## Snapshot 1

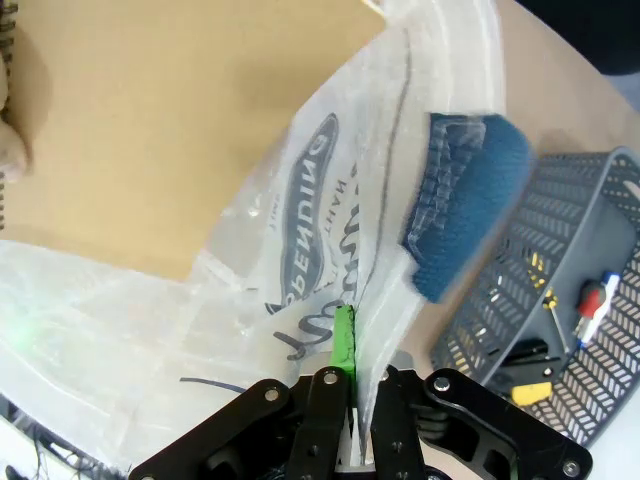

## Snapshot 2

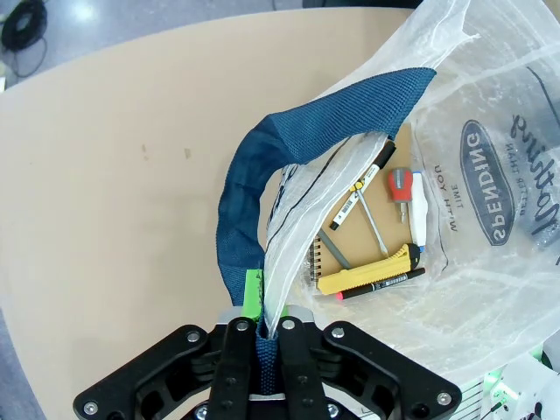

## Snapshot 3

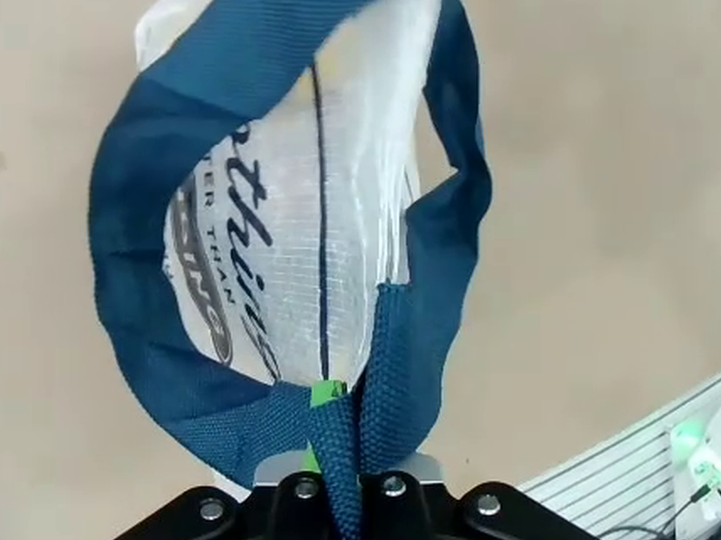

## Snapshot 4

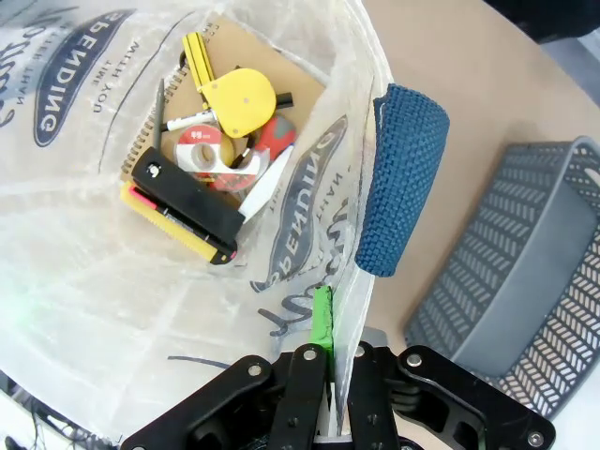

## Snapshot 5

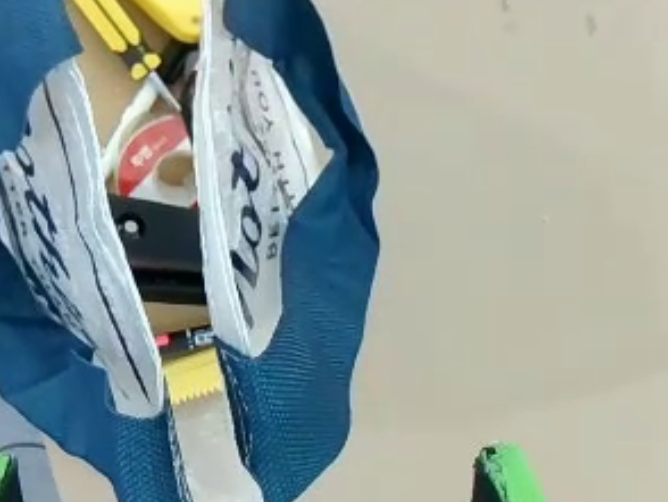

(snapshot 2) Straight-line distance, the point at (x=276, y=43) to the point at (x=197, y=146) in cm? 18.1
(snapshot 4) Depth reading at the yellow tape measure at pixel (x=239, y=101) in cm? 27.4
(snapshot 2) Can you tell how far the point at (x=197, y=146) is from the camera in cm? 38.5
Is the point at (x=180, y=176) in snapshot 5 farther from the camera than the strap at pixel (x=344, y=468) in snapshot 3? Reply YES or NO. YES
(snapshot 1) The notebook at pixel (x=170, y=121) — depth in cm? 34.0
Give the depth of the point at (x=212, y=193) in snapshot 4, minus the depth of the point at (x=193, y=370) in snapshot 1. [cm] -6.6
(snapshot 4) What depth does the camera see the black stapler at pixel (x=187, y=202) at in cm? 30.2
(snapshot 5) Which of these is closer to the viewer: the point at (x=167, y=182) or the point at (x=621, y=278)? point at (x=167, y=182)
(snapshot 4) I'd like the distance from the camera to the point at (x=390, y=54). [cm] 31.9
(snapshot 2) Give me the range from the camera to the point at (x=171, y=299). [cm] 38.1
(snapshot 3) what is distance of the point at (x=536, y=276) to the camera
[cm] 45.4
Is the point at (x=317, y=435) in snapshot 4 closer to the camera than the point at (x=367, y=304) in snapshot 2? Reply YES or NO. YES
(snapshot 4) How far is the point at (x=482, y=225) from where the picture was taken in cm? 33.1
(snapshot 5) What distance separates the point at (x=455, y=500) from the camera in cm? 51.2
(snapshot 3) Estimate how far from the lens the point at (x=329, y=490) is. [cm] 11.0
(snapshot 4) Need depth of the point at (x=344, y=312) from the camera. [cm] 11.9
